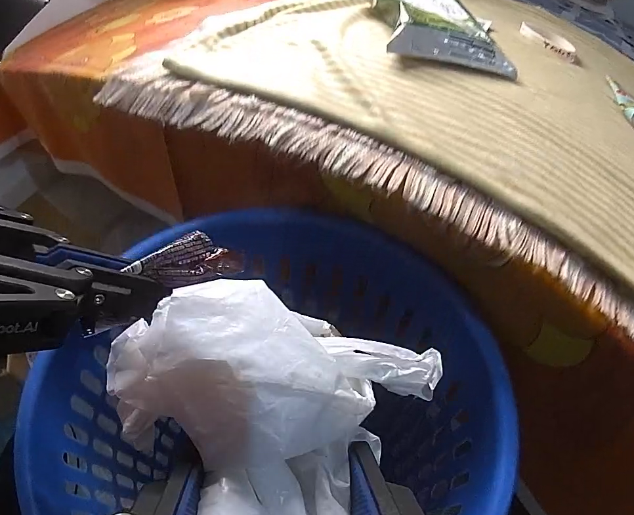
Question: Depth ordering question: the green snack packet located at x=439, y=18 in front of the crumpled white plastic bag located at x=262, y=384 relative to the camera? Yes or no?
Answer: No

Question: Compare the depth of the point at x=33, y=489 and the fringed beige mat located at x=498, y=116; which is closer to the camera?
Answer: That would be the point at x=33, y=489.

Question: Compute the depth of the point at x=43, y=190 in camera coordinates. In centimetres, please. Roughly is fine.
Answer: Its depth is about 67cm.

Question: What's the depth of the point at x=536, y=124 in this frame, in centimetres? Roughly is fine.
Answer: Roughly 22cm.

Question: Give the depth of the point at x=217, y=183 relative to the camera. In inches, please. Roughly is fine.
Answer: About 10in.

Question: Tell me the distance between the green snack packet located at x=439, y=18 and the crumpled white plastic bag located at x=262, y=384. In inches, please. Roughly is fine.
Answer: I get 11in.

